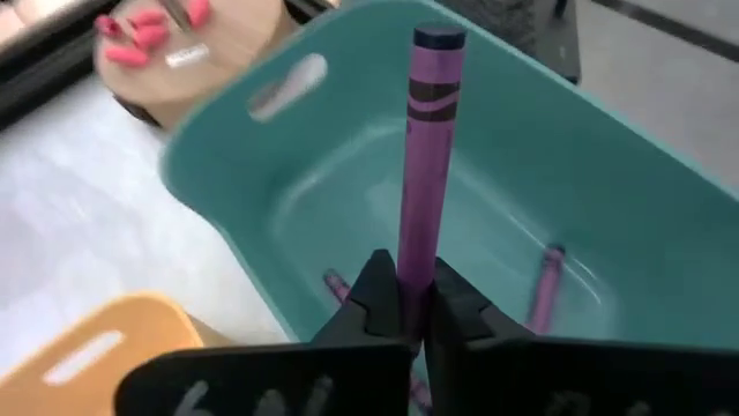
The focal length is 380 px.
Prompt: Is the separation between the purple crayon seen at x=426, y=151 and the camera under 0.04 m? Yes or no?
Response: No.

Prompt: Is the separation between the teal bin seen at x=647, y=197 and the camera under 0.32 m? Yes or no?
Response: Yes.

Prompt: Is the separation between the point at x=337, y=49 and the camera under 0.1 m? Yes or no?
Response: No.

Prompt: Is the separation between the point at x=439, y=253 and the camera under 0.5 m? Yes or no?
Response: Yes.

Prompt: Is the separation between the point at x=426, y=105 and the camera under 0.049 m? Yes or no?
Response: No.

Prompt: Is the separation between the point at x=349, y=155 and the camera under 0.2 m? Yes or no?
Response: No.

